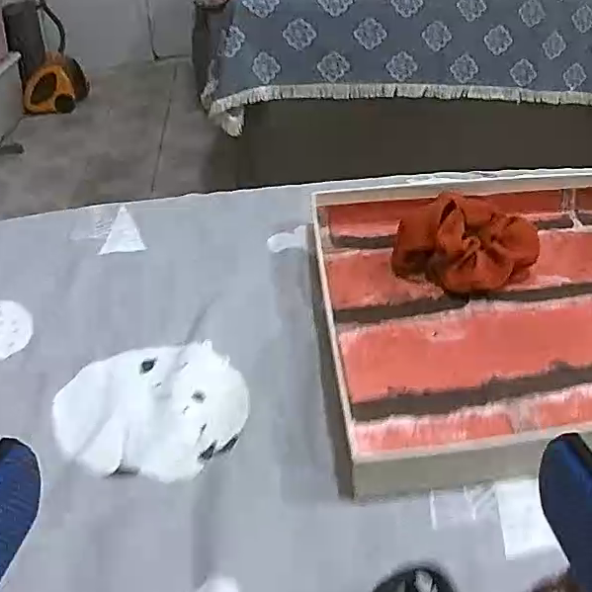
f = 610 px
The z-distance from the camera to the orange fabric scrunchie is 37.8 centimeters.
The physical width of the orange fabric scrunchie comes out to 8.9 centimeters.
